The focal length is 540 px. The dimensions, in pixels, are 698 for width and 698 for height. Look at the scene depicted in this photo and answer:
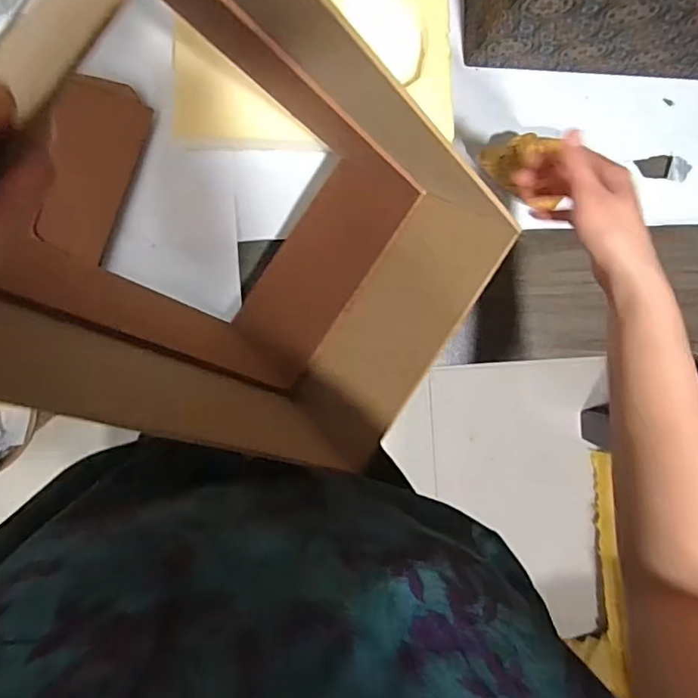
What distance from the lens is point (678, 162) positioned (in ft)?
2.259

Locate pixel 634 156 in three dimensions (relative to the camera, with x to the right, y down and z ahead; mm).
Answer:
(398, -276, 724)

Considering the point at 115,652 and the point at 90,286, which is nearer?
the point at 115,652

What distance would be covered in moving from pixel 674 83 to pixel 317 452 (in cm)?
69.4

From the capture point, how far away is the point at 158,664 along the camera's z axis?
0.672 ft

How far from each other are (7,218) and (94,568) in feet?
0.486

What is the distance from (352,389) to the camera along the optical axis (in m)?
0.494

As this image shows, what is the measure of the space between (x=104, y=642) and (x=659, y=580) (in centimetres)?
33.1

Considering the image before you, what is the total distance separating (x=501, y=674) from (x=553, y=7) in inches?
22.68

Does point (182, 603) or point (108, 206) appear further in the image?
point (108, 206)

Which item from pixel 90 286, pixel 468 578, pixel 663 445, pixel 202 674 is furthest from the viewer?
pixel 90 286

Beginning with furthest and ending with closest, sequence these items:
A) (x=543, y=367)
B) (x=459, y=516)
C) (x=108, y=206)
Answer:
(x=543, y=367) → (x=108, y=206) → (x=459, y=516)

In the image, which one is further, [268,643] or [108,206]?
[108,206]

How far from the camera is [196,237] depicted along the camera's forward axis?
648 mm

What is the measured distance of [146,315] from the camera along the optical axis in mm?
598

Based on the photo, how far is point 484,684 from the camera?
231 mm

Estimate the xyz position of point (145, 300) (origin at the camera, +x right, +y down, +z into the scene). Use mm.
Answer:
(-225, -61, 593)

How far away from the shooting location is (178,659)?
0.679ft

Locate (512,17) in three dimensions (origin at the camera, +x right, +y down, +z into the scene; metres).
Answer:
(0.180, -0.368, 0.539)

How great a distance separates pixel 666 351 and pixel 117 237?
0.583 metres

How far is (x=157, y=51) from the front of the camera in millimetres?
629

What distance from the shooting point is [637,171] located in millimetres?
716

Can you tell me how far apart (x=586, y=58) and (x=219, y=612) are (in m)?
0.720
